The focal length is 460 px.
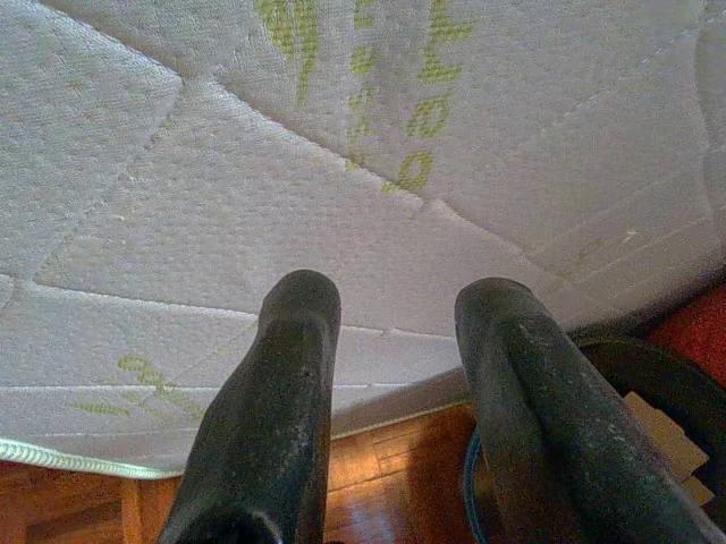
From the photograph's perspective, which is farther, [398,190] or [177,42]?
[398,190]

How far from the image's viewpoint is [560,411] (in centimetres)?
6.1

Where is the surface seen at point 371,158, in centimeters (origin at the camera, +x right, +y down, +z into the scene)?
(0.2, -3.7, 15.3)

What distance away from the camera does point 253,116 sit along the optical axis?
12.6 centimetres

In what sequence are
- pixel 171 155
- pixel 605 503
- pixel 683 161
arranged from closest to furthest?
pixel 605 503, pixel 171 155, pixel 683 161

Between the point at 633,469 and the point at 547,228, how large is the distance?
192mm

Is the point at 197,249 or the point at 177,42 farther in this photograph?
the point at 197,249

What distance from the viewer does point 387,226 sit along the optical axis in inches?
7.43

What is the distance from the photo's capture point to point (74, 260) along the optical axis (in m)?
0.158

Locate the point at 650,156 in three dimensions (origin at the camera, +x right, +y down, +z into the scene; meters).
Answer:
(0.125, -0.050, 0.202)

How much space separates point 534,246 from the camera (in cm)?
24.5

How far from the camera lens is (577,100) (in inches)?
6.25

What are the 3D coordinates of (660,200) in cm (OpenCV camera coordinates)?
(15.5, -3.8, 24.1)

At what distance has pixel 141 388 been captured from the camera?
0.896 feet

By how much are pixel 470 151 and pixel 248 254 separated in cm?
9.2

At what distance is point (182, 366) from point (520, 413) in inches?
9.12

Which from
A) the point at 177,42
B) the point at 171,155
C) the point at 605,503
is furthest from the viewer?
the point at 171,155

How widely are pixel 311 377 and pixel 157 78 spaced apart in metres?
0.086

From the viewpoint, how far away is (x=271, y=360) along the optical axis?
67 mm

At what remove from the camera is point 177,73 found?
0.110 meters

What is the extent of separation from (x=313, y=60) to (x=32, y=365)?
0.654 ft

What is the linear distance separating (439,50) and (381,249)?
9.3cm
